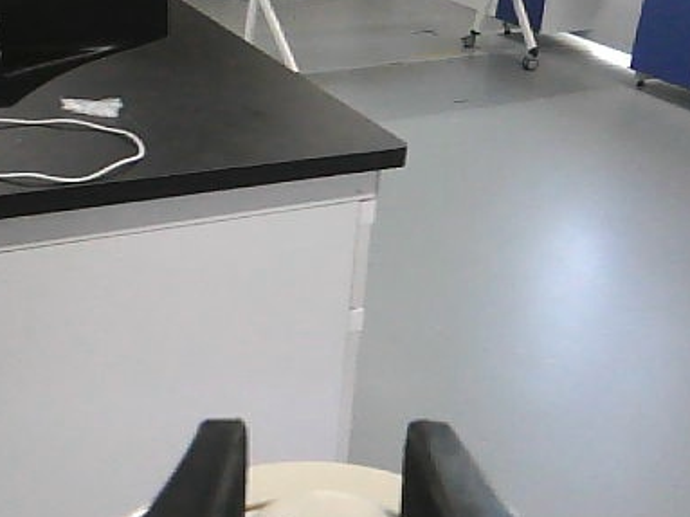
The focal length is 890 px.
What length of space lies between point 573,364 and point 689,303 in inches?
19.65

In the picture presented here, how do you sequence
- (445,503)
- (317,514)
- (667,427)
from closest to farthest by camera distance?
(445,503) → (317,514) → (667,427)

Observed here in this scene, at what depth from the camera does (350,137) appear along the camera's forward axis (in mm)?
1058

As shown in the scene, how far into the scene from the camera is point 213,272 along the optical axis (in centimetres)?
100.5

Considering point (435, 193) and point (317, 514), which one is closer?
point (317, 514)

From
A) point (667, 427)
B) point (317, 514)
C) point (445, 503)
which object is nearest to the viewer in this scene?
point (445, 503)

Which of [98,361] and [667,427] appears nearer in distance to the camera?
[98,361]

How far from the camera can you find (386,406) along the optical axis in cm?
190.0

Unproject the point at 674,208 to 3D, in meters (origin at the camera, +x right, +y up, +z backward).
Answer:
(1.081, 0.166, -2.975)

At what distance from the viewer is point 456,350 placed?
2.11 metres

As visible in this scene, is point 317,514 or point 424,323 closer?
point 317,514

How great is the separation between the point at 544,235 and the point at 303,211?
182.5 centimetres

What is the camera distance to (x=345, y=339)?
45.08 inches

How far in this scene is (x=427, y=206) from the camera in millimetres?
2868

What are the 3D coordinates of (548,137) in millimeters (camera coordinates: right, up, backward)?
(801, 477, -3554)

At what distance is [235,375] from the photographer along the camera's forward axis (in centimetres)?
108.7

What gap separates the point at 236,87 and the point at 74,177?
36.8 cm

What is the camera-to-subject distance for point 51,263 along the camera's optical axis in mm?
908

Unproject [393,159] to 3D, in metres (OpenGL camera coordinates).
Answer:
(0.056, 0.116, -1.041)

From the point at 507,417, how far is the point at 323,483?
180.9 cm

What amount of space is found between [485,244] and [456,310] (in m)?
0.43

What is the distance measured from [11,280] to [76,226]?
0.279ft

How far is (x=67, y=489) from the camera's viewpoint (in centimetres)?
104.8
